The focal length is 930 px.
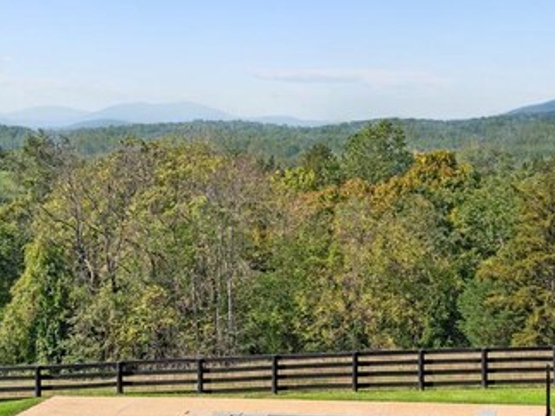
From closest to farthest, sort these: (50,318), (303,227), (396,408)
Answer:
(396,408) → (50,318) → (303,227)

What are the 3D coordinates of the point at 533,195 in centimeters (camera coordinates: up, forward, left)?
(58, 4182, -1160)

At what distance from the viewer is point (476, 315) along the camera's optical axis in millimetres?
42774

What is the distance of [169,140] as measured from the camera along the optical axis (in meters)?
49.0

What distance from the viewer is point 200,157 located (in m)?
43.5

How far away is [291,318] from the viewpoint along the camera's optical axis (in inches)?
1548

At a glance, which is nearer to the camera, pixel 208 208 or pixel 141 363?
pixel 141 363

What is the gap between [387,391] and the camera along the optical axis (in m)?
19.0

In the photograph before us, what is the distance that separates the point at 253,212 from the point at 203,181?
3549 mm

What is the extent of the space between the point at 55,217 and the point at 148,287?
4366mm

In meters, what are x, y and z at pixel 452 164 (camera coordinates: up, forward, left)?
(3.04, 64.43, -12.18)

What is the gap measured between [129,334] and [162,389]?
43.7 ft

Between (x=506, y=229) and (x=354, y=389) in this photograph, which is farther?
(x=506, y=229)

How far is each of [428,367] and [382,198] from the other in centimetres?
3522

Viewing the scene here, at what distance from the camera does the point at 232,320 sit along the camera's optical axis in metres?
36.7

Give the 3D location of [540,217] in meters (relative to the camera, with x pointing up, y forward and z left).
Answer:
(-0.43, 41.35, -11.78)

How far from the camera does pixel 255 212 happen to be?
42.0 metres

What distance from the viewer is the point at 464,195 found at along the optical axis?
56.2m

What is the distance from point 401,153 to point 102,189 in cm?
4236

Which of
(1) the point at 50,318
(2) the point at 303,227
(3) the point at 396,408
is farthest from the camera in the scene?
(2) the point at 303,227

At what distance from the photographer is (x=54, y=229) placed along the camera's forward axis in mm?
35083

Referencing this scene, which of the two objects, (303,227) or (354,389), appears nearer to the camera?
(354,389)

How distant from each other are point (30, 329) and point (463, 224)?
2640 centimetres
